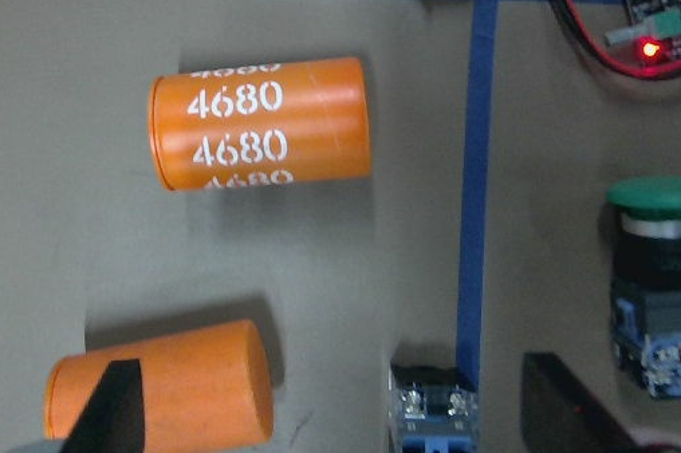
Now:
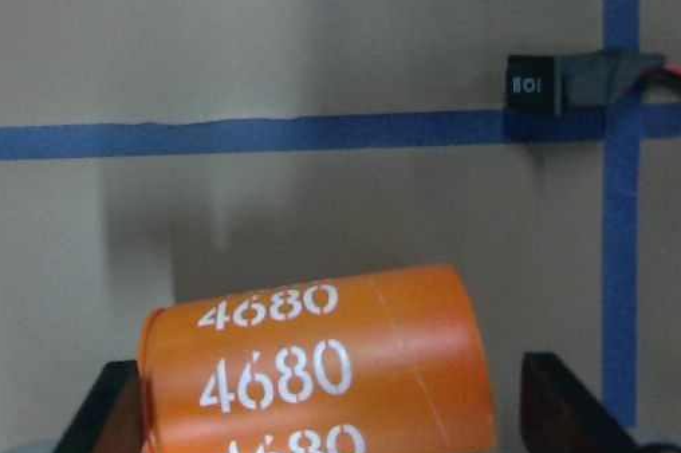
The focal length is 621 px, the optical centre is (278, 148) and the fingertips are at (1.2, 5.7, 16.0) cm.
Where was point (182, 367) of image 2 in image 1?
[178, 102]
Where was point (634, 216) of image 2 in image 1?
[492, 51]
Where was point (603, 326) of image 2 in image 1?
[466, 128]
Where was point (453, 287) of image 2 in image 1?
[355, 68]
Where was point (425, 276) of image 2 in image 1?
[339, 62]
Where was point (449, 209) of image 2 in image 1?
[367, 40]
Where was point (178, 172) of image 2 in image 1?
[187, 2]
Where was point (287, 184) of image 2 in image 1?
[259, 15]
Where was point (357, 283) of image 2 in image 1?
[294, 61]
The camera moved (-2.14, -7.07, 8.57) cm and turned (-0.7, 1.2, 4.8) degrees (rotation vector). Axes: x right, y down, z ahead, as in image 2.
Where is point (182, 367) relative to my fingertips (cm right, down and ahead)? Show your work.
In image 1: (178, 102)
Lens distortion: small
With the camera's turn undone = (178, 102) rotated by (0.7, -1.2, -4.8) degrees = (161, 103)
Parallax in y = 103 - 367 = -264 px
Pixels from centre = 103 - 148 = -45 px
Depth = (focal length * move down - pixels from centre * move ahead) / parallax = (621 * (-7.07) - (-45) * 8.57) / (-264) = (-4390.47 - (-385.65)) / (-264) = -4004.82 / (-264) = 15.2 cm
Right of the camera = (x - centre x) * depth / focal length = (182 - 278) * 15.2 / 621 = -2.3 cm
Down from the camera = (y - centre y) * depth / focal length = (367 - 148) * 15.2 / 621 = 5.4 cm
Offset = (right, down, depth) - fingertips = (-2.3, 5.4, 15.2) - (1.2, 5.7, 16.0) = (-3.5, -0.3, -0.8) cm
Between the fingers? maybe
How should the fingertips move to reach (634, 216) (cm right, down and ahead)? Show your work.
In image 1: (492, 51)
Lens distortion: small
With the camera's turn undone = (492, 51) rotated by (0.7, -1.2, -4.8) degrees = (469, 27)
Parallax in y = 27 - 216 = -189 px
Pixels from centre = 27 - 148 = -121 px
Depth = (focal length * move down - pixels from centre * move ahead) / parallax = (621 * (-7.07) - (-121) * 8.57) / (-189) = (-4390.47 - (-1036.97)) / (-189) = -3353.5 / (-189) = 17.7 cm
Right of the camera = (x - centre x) * depth / focal length = (634 - 278) * 17.7 / 621 = 10.1 cm
Down from the camera = (y - centre y) * depth / focal length = (216 - 148) * 17.7 / 621 = 1.9 cm
Offset = (right, down, depth) - fingertips = (10.1, 1.9, 17.7) - (1.2, 5.7, 16.0) = (8.9, -3.8, 1.7) cm
Between the fingers? no
